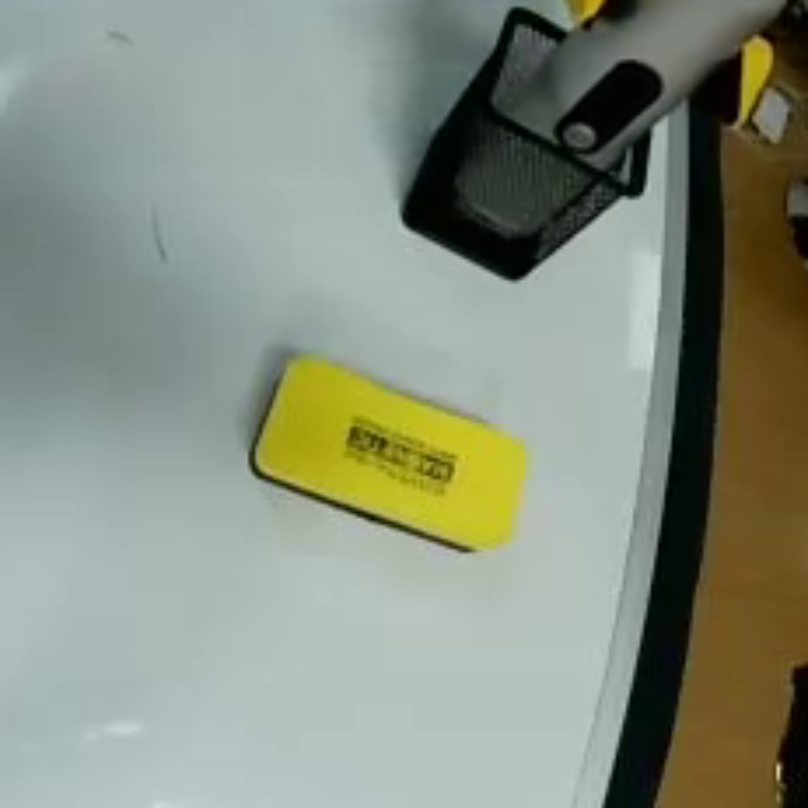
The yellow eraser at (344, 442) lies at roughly 29.3 centimeters from the camera.
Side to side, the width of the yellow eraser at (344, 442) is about 5.2 centimeters.
